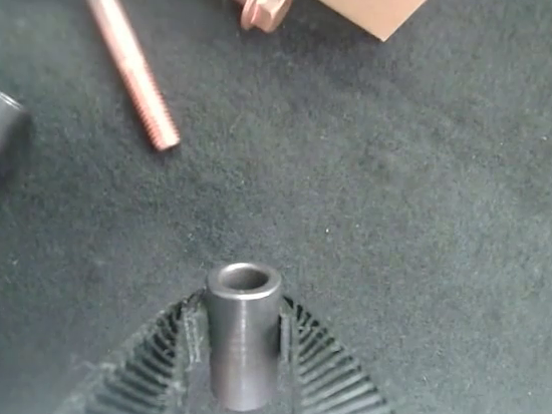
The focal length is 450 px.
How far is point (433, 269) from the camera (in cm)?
17.6
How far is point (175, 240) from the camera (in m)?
0.167
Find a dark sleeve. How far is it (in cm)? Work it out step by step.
Pixel: (243, 342)
Edges: (243, 263), (243, 411)
Size in pixels = 411 - 263 = 148 px
Actual size ≈ 3.9 cm
Distance from the camera = focal length * actual size / size in pixels = 450 * 3.9 / 148 = 11.9 cm
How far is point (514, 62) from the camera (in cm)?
17.6
